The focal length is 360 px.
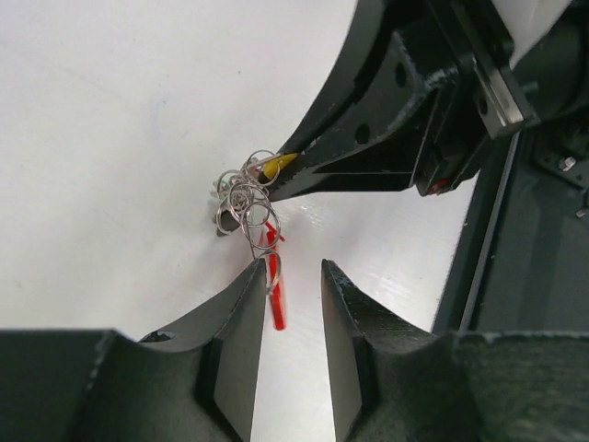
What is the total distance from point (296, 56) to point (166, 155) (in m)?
0.17

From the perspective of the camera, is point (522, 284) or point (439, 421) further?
point (522, 284)

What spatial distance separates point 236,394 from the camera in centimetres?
7.8

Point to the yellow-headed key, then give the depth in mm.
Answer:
[280,164], 182 mm

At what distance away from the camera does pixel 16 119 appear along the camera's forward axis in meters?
0.29

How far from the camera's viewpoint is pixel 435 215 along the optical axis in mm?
342

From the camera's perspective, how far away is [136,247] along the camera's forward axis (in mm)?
277

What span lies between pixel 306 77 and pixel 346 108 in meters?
0.22

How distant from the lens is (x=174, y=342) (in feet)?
0.23

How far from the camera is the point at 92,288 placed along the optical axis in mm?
262

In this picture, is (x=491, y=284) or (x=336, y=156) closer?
(x=336, y=156)

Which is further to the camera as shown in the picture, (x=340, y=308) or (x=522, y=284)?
(x=522, y=284)

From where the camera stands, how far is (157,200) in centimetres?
29.1

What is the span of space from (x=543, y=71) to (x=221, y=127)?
0.25 metres

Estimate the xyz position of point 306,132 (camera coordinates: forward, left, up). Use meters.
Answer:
(0.172, -0.004, 0.045)

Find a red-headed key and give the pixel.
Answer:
[276,299]

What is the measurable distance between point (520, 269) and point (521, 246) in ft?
0.08

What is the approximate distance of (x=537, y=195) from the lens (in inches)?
14.59

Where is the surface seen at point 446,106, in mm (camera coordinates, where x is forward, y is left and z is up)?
(120, -50, 40)

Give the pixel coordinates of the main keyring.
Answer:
(247, 198)
